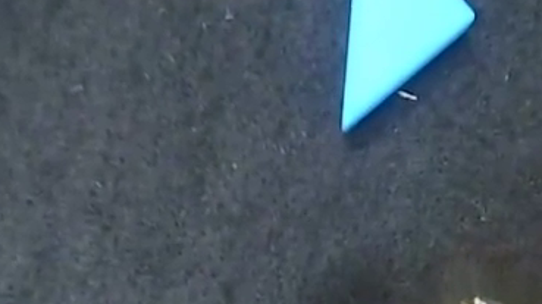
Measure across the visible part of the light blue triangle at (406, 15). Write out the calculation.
True span ≈ 2.5 cm
Edges: (350, 10), (473, 21)
Span in the image = √((473 - 350)² + (21 - 10)²) = 123 px
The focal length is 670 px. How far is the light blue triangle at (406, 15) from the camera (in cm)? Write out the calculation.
Depth = focal length · true span / span in the image = 670 · 2.5 / 123 = 13.6 cm
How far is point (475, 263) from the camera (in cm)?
14.3
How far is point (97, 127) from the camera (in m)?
0.14
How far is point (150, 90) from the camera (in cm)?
14.5
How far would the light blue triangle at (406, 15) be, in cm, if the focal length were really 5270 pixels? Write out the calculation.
Depth = focal length · true span / span in the image = 5270 · 2.5 / 123 = 107.1 cm
